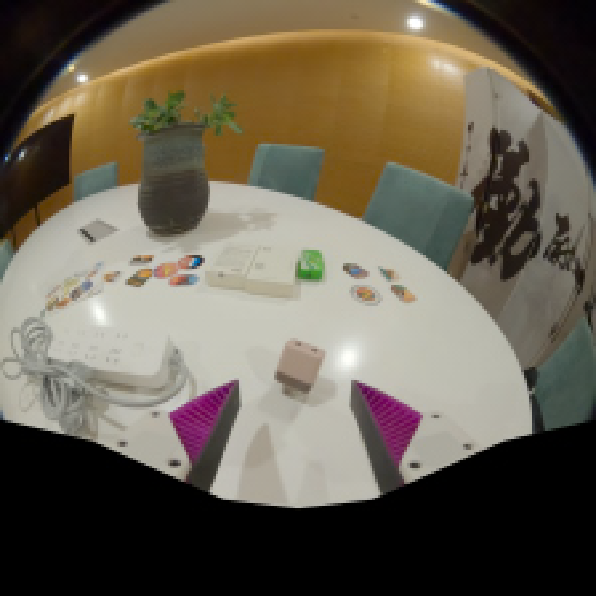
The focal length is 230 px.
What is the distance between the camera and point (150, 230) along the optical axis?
1.633ft

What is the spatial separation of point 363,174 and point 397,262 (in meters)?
1.982

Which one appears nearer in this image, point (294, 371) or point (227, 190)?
point (294, 371)

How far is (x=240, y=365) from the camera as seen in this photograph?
0.868ft

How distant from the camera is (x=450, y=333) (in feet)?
1.131

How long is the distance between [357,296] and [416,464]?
1.148 ft

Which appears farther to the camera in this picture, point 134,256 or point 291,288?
point 134,256

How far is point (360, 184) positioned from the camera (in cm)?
215.2

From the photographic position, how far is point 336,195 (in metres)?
2.349

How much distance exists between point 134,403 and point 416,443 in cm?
21.7

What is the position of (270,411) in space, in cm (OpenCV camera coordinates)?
(-3.0, 12.0, 22.3)

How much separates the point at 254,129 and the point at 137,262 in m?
2.582

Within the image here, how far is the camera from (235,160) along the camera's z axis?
2411mm

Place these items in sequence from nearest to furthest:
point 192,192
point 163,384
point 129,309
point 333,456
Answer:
1. point 333,456
2. point 163,384
3. point 129,309
4. point 192,192

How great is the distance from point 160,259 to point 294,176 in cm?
104.7

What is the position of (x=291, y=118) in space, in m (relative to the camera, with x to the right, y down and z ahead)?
(-0.079, -1.984, 2.015)

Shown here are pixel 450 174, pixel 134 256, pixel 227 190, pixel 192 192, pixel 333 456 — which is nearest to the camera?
pixel 333 456

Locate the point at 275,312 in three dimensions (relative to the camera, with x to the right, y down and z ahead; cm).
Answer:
(-3.4, 2.3, 34.5)

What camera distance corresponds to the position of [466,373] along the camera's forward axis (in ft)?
0.903

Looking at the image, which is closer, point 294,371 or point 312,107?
point 294,371

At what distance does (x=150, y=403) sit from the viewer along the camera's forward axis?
16.5 centimetres

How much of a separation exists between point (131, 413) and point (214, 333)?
15.8 centimetres

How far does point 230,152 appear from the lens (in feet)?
7.703
